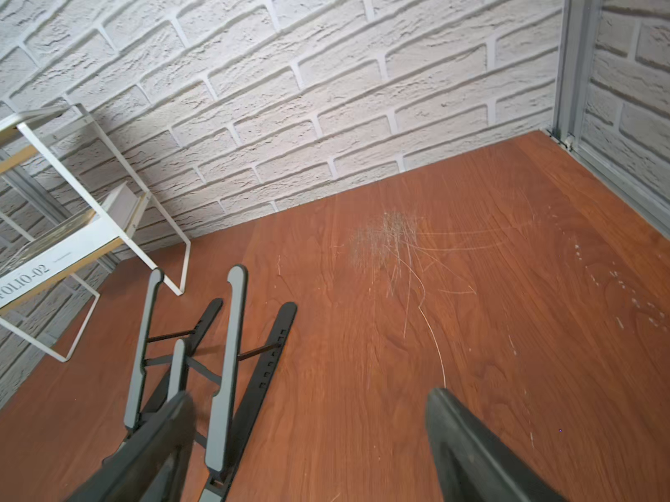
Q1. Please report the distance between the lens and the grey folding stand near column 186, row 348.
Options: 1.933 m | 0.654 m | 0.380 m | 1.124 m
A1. 0.380 m

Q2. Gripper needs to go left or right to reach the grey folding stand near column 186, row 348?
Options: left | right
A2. left

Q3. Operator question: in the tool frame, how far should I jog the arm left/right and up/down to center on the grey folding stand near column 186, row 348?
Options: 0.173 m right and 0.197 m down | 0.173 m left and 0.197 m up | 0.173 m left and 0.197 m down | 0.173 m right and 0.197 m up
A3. 0.173 m left and 0.197 m down

